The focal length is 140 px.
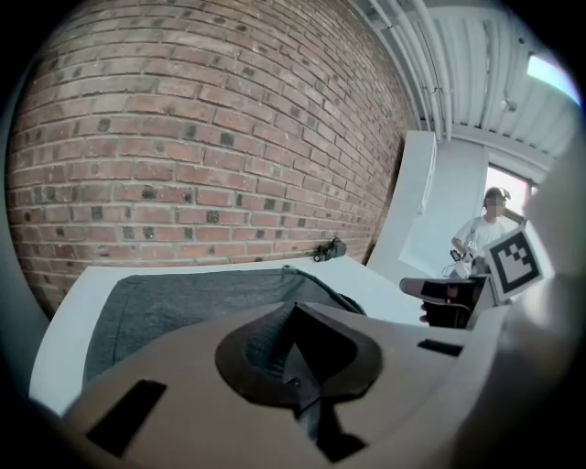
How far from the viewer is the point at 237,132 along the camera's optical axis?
339 millimetres

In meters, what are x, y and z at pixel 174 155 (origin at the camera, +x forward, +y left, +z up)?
(0.272, 0.308, 0.209)

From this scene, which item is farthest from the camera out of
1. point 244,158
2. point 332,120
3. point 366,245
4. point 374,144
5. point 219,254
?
point 366,245

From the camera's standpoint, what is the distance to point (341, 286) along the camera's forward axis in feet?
1.700

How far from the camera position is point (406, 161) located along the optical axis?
92.5 centimetres

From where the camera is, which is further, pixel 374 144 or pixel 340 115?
pixel 374 144

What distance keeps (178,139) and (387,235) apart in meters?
1.454

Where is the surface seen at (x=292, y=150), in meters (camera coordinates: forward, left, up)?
(0.463, -0.005, 0.307)

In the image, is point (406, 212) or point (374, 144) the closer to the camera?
point (374, 144)

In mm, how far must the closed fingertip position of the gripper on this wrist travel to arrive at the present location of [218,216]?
398

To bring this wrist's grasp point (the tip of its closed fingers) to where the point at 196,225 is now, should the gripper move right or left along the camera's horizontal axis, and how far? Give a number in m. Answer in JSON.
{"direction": "left", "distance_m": 0.299}

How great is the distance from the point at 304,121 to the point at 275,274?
21.25 inches

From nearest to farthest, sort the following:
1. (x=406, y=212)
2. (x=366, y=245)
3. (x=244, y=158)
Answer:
(x=244, y=158), (x=406, y=212), (x=366, y=245)

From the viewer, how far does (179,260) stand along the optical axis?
1.237 feet

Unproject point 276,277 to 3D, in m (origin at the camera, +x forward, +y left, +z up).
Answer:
(0.307, 0.032, -0.098)

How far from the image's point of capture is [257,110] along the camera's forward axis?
0.339 meters

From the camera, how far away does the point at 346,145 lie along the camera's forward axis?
0.600 meters

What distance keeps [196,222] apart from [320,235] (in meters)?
0.584

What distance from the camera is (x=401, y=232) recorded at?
1.002m

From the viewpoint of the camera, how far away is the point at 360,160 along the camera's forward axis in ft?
2.318

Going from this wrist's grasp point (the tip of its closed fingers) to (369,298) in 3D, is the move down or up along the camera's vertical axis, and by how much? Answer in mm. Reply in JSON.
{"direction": "down", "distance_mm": 197}

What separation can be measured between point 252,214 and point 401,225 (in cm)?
120.0

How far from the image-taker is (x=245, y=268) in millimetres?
488

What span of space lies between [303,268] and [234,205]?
0.371 m

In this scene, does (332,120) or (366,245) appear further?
(366,245)

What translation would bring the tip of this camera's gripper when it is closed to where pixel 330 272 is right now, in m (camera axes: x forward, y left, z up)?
(0.493, -0.172, -0.120)

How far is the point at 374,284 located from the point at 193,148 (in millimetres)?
857
